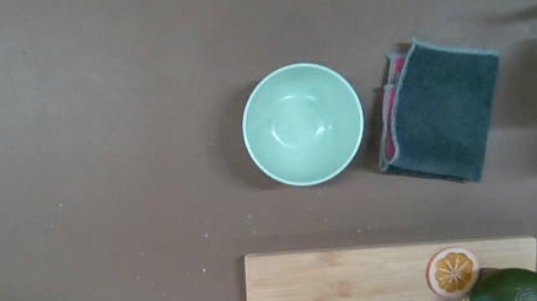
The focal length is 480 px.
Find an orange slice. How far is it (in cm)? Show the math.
Pixel: (454, 268)
Edges: (453, 247), (453, 297)
Apparent span = 297 - 247 = 50 px
True span ~ 5.8 cm
Depth = focal length * true span / apparent span = 480 * 5.8 / 50 = 55.7 cm
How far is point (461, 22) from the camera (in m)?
0.51
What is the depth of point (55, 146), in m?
0.53
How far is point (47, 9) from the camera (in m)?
0.51
